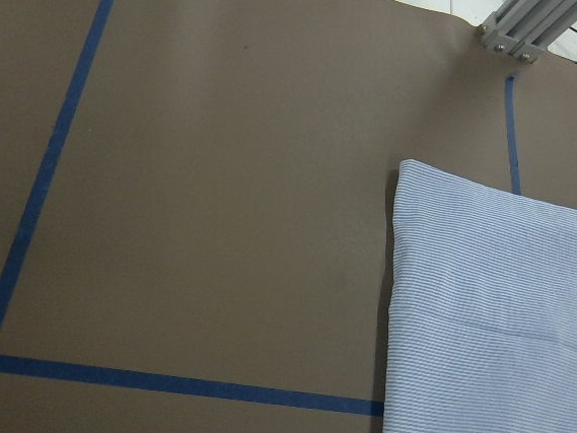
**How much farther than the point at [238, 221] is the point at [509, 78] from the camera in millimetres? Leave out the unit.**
142

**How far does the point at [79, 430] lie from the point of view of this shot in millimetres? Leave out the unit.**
281

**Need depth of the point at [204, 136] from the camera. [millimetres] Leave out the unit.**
372

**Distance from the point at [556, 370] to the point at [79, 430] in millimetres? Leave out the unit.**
353

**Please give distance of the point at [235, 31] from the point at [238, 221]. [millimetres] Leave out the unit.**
179

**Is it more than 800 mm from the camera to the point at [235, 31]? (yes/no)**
No.

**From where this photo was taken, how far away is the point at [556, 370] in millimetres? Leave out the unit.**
377

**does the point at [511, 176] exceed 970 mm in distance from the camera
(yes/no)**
No.

